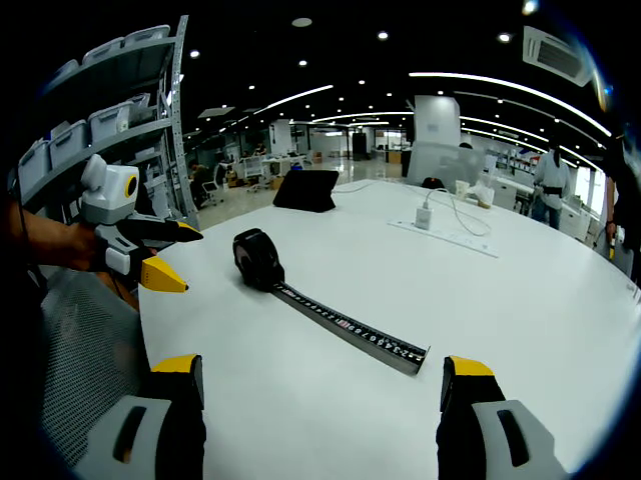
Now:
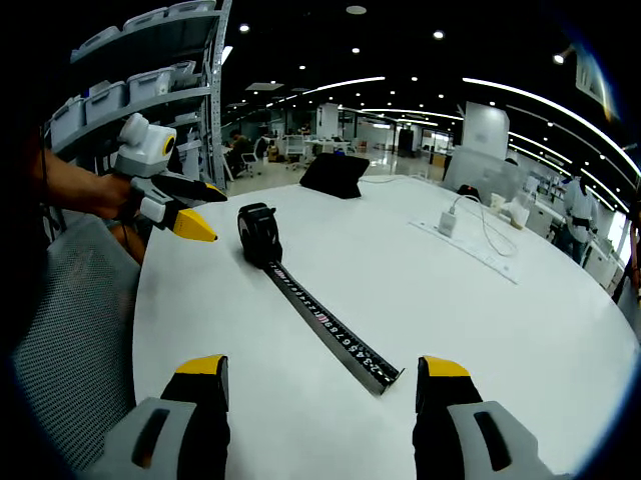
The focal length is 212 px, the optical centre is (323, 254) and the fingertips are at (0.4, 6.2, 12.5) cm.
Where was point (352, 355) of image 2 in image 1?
[382, 348]
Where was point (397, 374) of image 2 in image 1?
[425, 353]
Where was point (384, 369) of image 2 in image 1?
[413, 351]
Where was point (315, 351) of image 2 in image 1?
[343, 353]
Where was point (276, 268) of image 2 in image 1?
[283, 288]
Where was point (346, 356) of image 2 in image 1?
[376, 351]
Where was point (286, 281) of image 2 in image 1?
[297, 298]
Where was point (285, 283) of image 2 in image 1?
[297, 300]
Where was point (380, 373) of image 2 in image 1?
[410, 356]
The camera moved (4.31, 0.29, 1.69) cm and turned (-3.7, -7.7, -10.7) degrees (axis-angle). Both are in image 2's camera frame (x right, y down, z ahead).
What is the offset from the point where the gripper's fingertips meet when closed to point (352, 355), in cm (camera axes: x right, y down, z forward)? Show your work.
In image 1: (382, 348)
Lens distortion: small
With the camera's turn undone = (382, 348) rotated by (3.7, 7.7, 10.7) degrees = (394, 348)
Disparity in x = 394 − 352 = 42 px
Pixels from centre = 394 − 323 = 71 px
Depth = (focal length × move right − pixels from centre × move ahead) / disparity = (212 × 4.31 − 71 × 1.69) / 42 = (913.72 − 119.99) / 42 = 793.73 / 42 = 18.9 cm
Right of the camera ≈ 2.8 cm
Down from the camera ≈ 9.8 cm
Offset = (right, down, depth) − fingertips = (2.8, 9.8, 18.9) − (0.4, 6.2, 12.5) = (2.4, 3.6, 6.4) cm
Would closing now pinch that exact spot? no
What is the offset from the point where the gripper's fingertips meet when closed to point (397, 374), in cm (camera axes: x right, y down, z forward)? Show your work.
In image 1: (425, 353)
Lens distortion: too large to triangulate
Depth ≈ 16.0 cm
Right of the camera ≈ 6.6 cm
Down from the camera ≈ 10.7 cm
Offset = (right, down, depth) − fingertips = (6.6, 10.7, 16.0) − (0.4, 6.2, 12.5) = (6.2, 4.5, 3.5) cm
Would closing now pinch that exact spot? no
